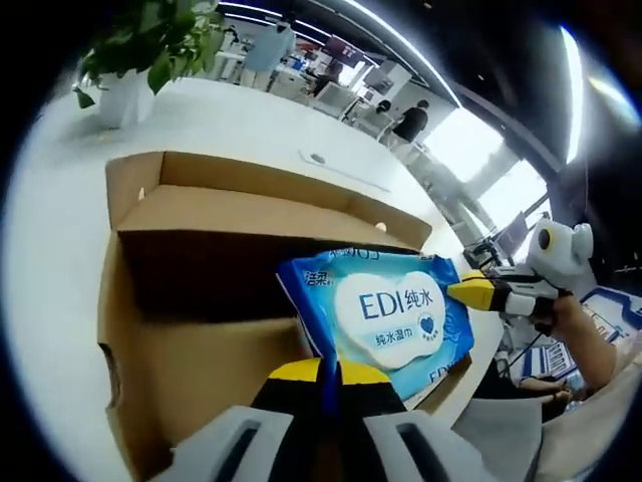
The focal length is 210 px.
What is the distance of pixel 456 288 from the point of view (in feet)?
0.581

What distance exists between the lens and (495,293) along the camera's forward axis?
15.3 centimetres

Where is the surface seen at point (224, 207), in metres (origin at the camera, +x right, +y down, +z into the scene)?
(-0.089, -0.046, 0.156)

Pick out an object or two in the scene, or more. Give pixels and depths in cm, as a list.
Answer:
- box (201, 301): 14.8 cm

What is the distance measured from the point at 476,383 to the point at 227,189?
0.567 meters

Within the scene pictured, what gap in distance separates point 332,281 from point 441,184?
4.660m

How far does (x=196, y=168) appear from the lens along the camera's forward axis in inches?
7.48

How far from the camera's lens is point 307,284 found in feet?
0.403

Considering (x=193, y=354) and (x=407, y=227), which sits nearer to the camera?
(x=193, y=354)

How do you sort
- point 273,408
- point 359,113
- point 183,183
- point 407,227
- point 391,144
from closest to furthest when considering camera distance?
point 273,408, point 183,183, point 407,227, point 359,113, point 391,144

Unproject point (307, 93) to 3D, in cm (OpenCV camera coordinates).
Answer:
(-29.0, -206.0, 197.1)

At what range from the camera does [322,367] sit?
100mm

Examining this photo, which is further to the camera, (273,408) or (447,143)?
(447,143)

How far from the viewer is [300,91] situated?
6.887 ft

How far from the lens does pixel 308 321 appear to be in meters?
0.112

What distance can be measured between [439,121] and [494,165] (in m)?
1.741

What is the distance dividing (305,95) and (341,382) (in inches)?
113.10

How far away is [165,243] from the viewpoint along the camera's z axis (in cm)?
9.4
